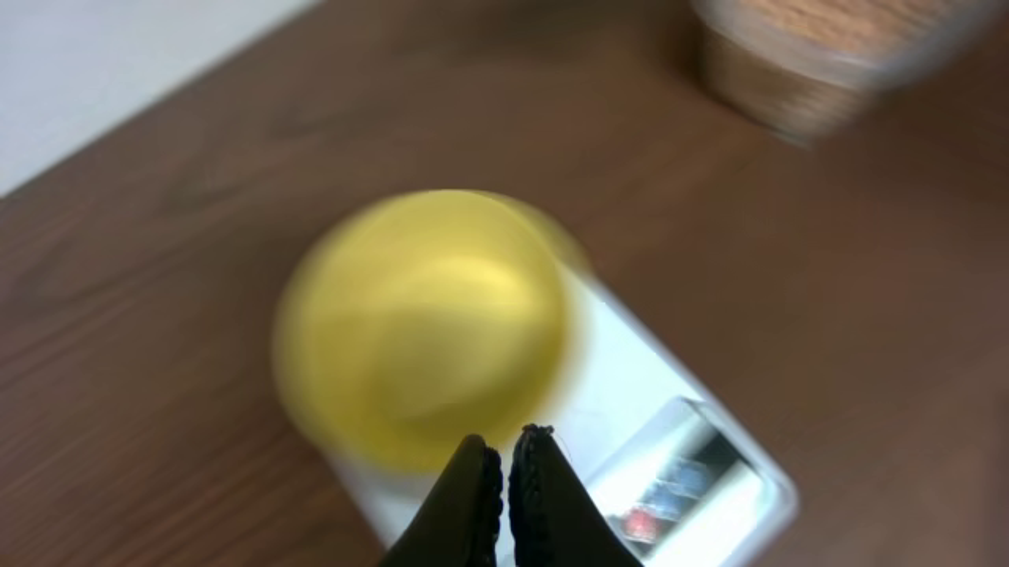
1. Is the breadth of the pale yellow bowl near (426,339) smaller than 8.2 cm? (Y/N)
N
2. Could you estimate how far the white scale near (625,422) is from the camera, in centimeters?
Close to 23.5 cm.
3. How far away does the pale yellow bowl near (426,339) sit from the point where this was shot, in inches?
9.4 in or so.
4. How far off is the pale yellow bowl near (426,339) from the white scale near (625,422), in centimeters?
Close to 9.9 cm.
